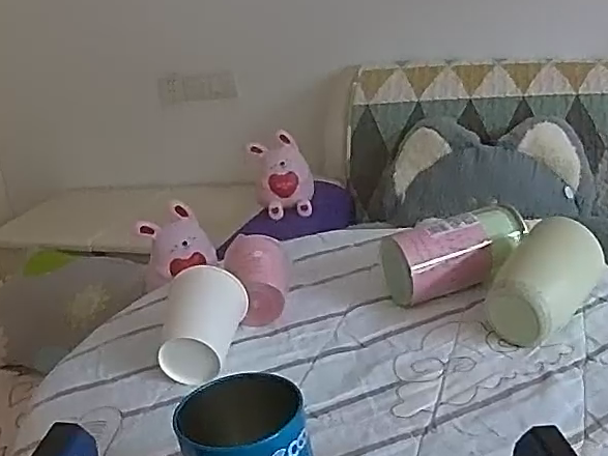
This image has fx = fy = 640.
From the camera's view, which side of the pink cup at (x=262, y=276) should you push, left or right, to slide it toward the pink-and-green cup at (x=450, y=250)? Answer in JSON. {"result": "left"}
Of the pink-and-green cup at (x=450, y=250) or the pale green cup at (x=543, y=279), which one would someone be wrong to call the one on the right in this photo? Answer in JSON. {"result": "the pink-and-green cup"}
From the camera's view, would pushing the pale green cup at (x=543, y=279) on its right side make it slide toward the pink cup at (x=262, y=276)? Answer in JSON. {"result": "yes"}
